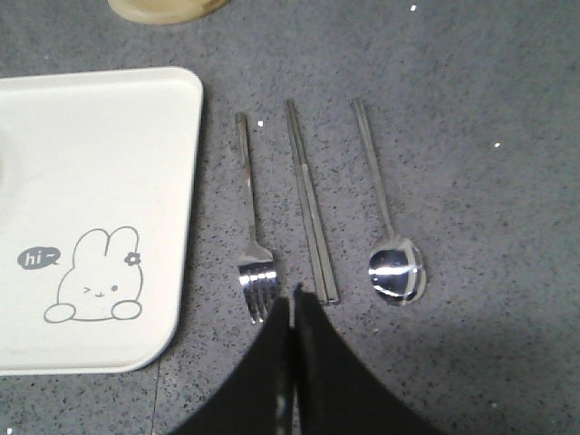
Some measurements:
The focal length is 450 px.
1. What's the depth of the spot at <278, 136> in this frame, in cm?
37 cm
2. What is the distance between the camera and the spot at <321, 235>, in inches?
13 in
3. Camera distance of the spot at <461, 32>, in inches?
16 in
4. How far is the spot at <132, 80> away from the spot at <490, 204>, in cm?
32 cm
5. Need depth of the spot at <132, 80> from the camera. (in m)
0.41 m
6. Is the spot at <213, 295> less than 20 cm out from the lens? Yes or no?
no
